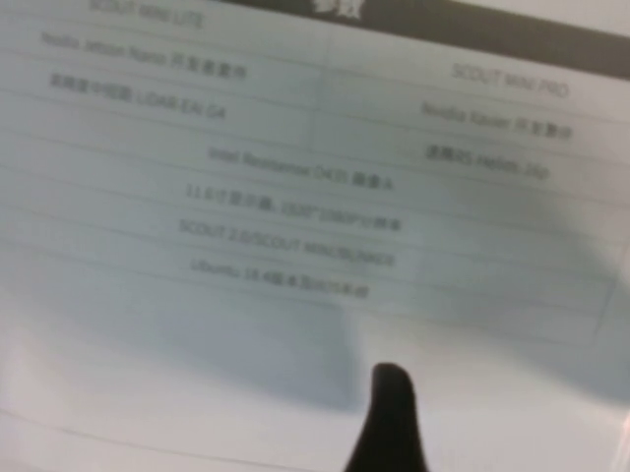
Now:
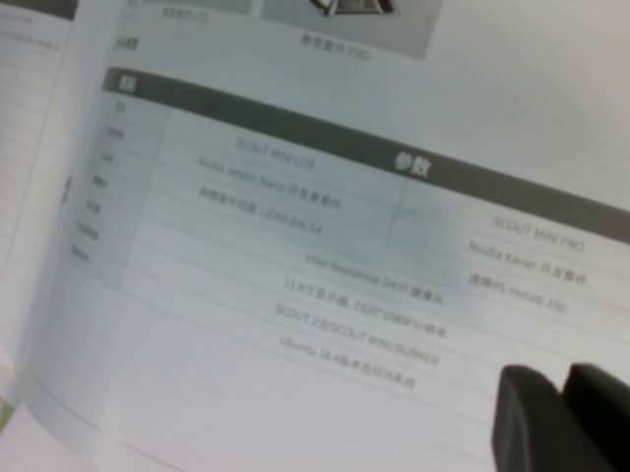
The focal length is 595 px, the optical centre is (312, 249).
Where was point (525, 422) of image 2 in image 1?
on the gripper
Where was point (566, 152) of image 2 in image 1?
out of view
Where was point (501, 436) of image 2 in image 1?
on the gripper
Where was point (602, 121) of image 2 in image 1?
out of view
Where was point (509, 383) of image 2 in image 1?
on the gripper
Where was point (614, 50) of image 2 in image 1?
out of view
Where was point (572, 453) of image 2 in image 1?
on the gripper
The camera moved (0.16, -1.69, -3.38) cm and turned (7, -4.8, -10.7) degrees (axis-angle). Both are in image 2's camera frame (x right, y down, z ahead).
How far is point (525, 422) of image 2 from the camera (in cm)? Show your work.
In image 1: it moves with the camera, so can't triangulate
Depth: about 9.4 cm
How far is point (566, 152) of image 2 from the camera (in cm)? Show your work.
In image 1: out of view, so can't triangulate
Depth: about 16.4 cm
